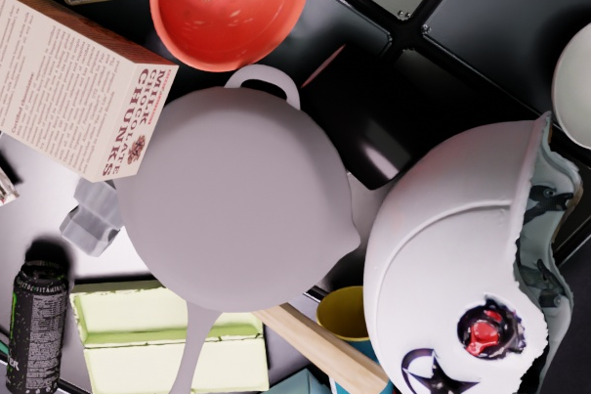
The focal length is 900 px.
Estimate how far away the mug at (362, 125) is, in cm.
73.9
